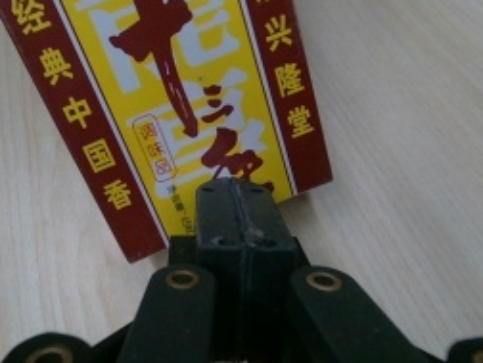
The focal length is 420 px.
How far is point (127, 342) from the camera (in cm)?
5.3
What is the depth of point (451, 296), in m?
0.107
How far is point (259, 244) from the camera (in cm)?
7.2
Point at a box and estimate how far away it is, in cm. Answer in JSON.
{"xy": [152, 95], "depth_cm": 10.1}
